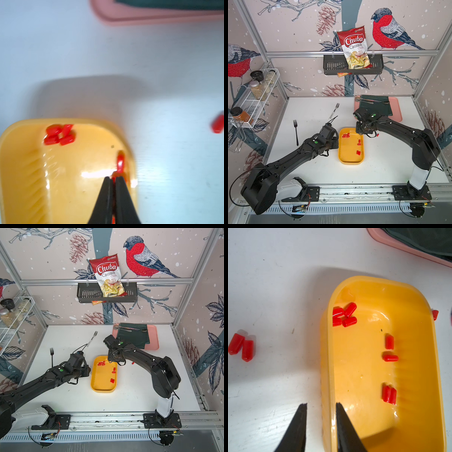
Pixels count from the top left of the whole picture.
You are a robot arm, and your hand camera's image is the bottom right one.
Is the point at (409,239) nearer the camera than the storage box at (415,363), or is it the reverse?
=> The storage box at (415,363) is nearer the lens.
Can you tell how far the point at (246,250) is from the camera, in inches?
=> It's 5.9 inches away.
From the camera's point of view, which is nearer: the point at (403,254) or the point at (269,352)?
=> Closer: the point at (269,352)
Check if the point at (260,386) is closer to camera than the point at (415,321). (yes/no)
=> yes
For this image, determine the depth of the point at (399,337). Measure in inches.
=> The point at (399,337) sits about 9.3 inches away.
